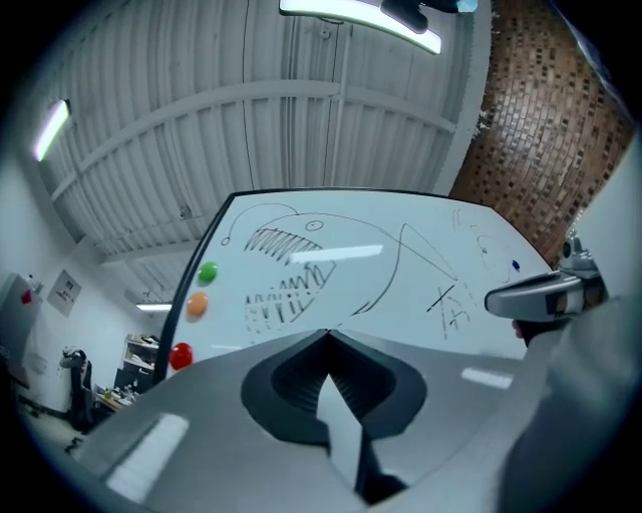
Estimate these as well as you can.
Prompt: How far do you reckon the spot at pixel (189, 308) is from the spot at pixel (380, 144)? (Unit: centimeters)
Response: ~184 cm.

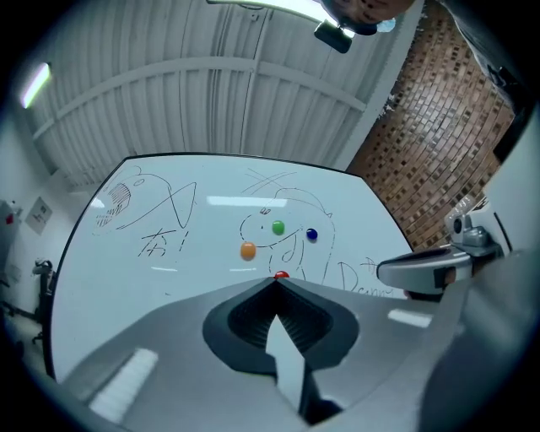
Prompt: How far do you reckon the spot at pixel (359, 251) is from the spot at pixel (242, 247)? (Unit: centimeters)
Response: ~30 cm.

